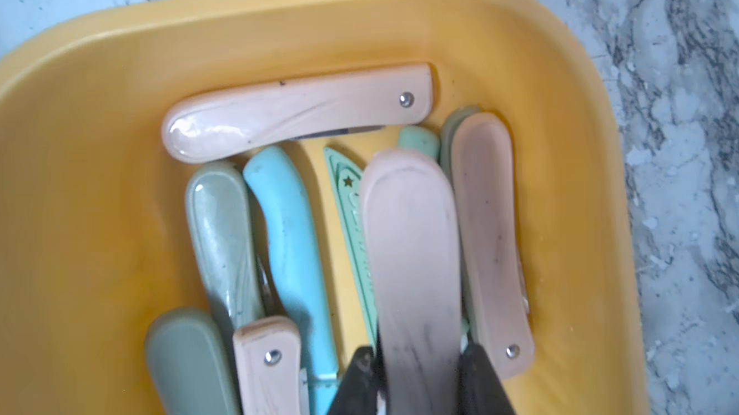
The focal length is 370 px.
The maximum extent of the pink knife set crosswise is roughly 10.0 centimeters.
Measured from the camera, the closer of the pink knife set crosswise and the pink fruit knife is the pink fruit knife.
